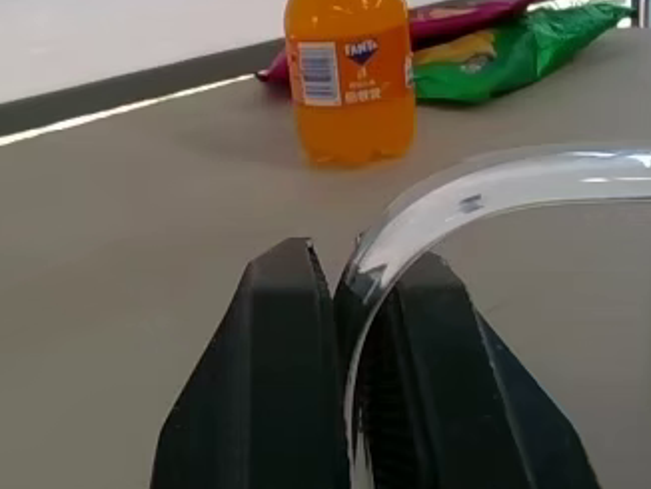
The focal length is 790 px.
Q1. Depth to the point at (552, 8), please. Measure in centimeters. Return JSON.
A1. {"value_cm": 56.3}

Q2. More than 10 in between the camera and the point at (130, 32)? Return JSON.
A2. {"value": true}

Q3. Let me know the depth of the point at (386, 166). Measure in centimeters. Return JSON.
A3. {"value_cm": 39.8}

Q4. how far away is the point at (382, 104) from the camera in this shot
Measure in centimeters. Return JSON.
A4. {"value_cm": 38.8}

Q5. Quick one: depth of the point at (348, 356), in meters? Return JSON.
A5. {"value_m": 0.079}

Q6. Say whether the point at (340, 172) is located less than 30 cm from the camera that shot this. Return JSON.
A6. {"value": false}

